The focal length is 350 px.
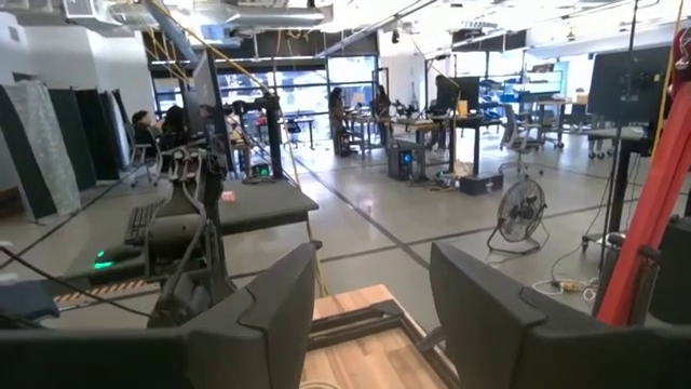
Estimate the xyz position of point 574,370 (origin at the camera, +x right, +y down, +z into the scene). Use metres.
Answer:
(0.034, 0.025, 0.051)

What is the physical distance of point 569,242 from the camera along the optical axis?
3023 millimetres

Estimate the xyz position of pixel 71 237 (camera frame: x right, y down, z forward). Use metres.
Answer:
(-2.869, 0.425, 3.675)

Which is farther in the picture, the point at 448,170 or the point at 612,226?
the point at 448,170

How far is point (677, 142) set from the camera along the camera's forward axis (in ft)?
0.750

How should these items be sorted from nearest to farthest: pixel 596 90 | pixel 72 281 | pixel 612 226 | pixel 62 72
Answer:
pixel 72 281
pixel 596 90
pixel 612 226
pixel 62 72

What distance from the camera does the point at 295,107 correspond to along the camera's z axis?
228.16 inches

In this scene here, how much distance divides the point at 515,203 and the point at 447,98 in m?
2.023

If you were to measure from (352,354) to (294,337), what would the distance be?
69.4 centimetres

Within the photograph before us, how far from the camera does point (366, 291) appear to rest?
0.931m

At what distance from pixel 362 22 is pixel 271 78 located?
167.3 centimetres

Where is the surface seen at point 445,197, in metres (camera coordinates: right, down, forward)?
(1.308, 0.001, 4.451)

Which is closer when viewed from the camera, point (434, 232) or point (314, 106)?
point (434, 232)

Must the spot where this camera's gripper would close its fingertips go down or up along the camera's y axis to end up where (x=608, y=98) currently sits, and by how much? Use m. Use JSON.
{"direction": "up", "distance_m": 0.660}

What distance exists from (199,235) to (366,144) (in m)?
5.621

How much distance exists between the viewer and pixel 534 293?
73 millimetres

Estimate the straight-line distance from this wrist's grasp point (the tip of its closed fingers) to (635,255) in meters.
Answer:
0.239

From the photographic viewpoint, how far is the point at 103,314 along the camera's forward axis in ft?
7.838

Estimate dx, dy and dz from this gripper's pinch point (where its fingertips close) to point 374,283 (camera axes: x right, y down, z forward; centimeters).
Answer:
(22.6, 62.8, 250.8)

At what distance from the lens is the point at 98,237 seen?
11.896 feet

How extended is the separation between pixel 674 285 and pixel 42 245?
202.44 inches

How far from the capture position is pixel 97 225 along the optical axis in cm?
399.9

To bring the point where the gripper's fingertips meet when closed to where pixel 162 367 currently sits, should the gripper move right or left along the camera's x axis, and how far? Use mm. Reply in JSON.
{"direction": "left", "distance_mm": 29}

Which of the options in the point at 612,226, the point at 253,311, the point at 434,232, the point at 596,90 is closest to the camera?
the point at 253,311

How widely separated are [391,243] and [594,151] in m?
4.702

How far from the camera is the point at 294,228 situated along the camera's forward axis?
12.225ft

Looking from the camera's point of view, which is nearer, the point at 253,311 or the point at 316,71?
the point at 253,311
